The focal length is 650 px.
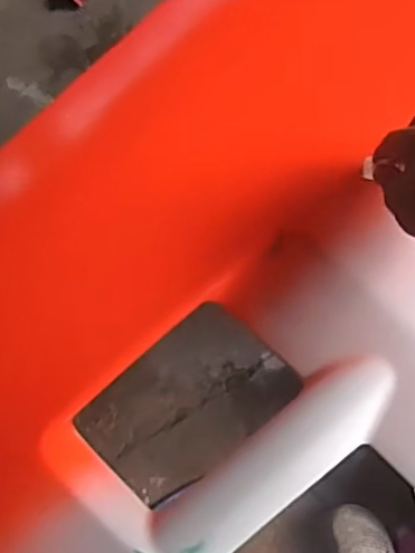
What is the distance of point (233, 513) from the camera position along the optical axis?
1.882 feet

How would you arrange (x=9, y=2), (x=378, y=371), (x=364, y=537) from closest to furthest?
(x=378, y=371)
(x=364, y=537)
(x=9, y=2)

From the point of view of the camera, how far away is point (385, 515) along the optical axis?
3.982ft

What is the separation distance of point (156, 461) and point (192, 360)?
0.712 ft

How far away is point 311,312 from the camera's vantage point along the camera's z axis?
23.23 inches

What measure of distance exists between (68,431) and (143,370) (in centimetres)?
71.8

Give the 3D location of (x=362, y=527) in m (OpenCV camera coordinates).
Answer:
(0.281, 0.455, 1.154)

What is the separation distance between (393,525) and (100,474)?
0.814 metres

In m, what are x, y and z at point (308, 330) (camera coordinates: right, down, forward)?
(0.092, 0.049, 0.588)

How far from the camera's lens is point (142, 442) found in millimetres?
1313

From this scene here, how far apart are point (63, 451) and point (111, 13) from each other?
122.3 cm

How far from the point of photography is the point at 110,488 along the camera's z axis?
59.7cm

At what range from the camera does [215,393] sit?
132.2 centimetres

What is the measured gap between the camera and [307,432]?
1.882ft

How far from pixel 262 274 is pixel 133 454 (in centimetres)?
81.6

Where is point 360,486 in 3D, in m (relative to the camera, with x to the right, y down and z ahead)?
(0.287, 0.394, 1.197)

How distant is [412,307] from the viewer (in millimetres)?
560

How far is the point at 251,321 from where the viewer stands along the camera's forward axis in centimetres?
59.8

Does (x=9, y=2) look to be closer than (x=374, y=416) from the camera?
No

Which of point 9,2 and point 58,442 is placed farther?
point 9,2

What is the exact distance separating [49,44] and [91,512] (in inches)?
48.27

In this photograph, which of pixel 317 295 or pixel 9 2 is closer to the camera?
pixel 317 295

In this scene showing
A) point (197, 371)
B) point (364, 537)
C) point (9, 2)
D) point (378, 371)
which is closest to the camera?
point (378, 371)
